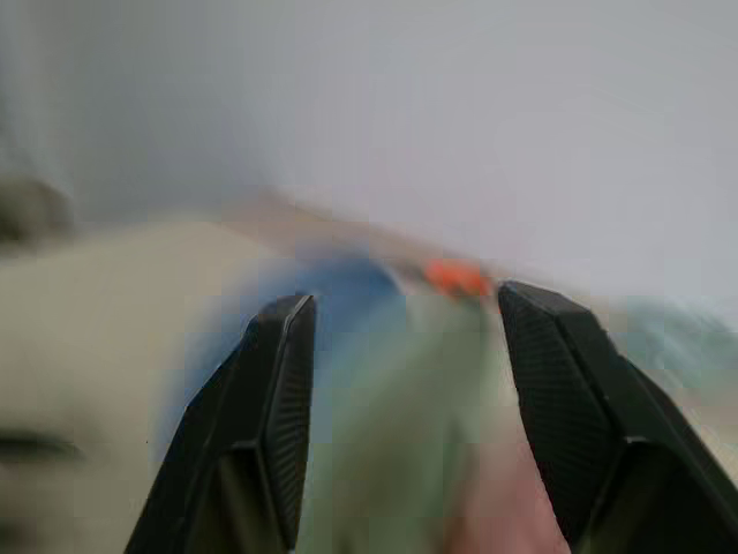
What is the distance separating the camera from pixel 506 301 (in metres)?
0.097

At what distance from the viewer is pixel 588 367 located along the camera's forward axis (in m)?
0.065

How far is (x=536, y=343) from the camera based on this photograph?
0.261 ft

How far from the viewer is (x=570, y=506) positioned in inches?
2.69

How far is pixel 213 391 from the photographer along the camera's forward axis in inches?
2.66

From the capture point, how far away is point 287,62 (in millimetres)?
807

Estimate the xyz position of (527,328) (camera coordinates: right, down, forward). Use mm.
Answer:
(31, 10, 84)

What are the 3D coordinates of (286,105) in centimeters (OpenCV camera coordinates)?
(-14.0, -31.4, 83.4)

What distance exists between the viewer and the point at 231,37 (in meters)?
0.844

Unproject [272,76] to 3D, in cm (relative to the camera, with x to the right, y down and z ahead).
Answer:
(-16.5, -36.5, 82.8)

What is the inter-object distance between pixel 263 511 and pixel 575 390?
0.048 m

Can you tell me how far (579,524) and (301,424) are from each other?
0.045 m

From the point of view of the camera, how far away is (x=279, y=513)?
67 millimetres

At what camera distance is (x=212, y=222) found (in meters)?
0.830
